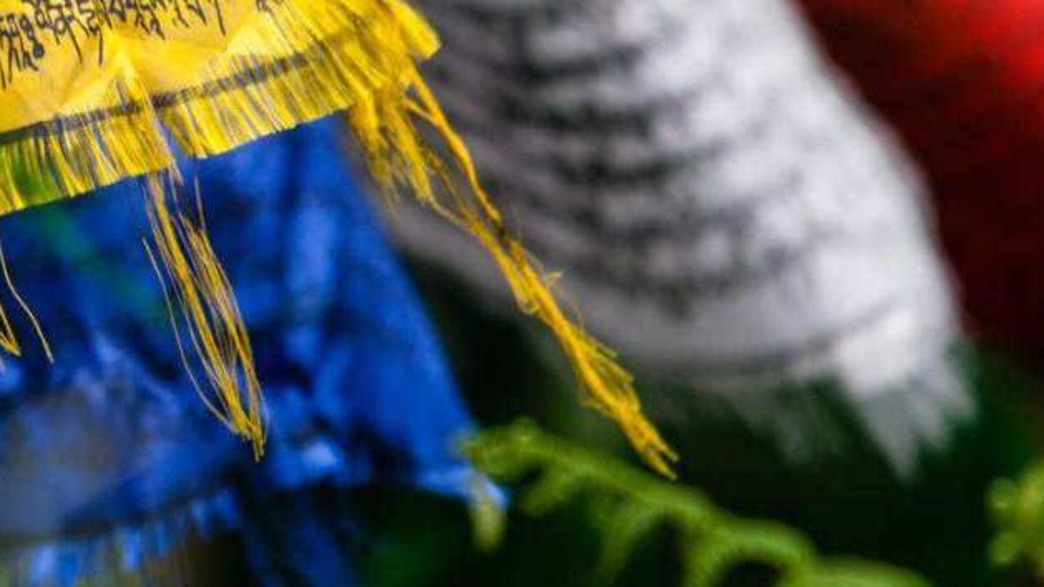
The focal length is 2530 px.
Question: What is the depth value of the hanging loose string at x=500, y=242, in centimeters?
Answer: About 42.5 cm.

Question: Estimate the distance between the camera and the surface at x=593, y=339. Measure in centimeters.
Answer: About 44.7 cm.

Question: Estimate how far from the lens the surface at x=684, y=60 is. Measure in centimeters.
Answer: About 43.7 cm.

Question: How far apart are the surface at x=847, y=262 and the hanging loose string at x=500, y=242 in real space, point to point, in centimeters?
Answer: About 6.8 cm.

